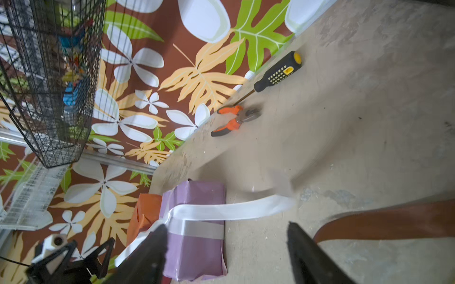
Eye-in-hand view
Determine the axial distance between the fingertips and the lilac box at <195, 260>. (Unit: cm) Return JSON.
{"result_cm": 7.3}
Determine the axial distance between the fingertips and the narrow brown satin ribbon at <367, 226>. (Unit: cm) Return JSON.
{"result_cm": 3.0}
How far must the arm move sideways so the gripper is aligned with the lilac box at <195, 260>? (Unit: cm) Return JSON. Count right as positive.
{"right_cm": -4.7}
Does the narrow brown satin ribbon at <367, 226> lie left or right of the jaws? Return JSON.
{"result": "right"}
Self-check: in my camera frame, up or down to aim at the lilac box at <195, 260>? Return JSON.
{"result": "down"}
